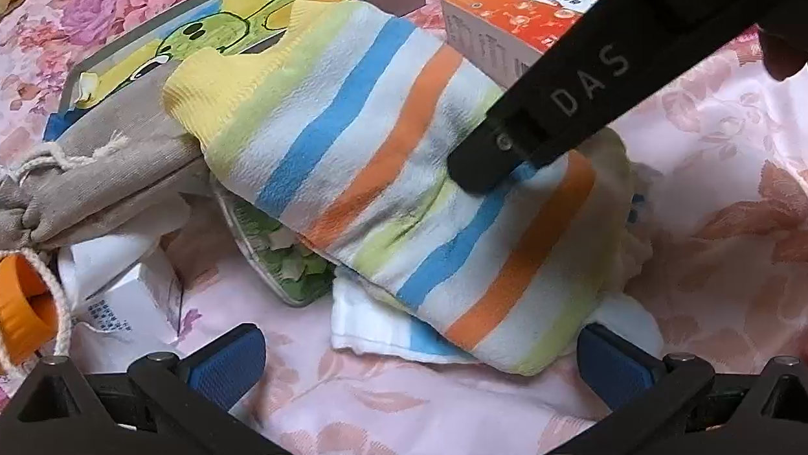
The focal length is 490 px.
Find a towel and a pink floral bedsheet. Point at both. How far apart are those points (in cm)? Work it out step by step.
Towel: at (335, 128), depth ~ 15.8 cm
Pink floral bedsheet: at (791, 240), depth ~ 14.4 cm
Difference in the image plane ~ 17.2 cm
Depth difference = 15.8 - 14.4 = 1.4 cm
Distance = sqrt(difference in the image plane**2 + depth difference**2) = sqrt(17.2**2 + 1.4**2) = 17.3 cm
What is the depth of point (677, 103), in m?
0.231
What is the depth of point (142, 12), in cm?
52.9
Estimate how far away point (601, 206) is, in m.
0.161
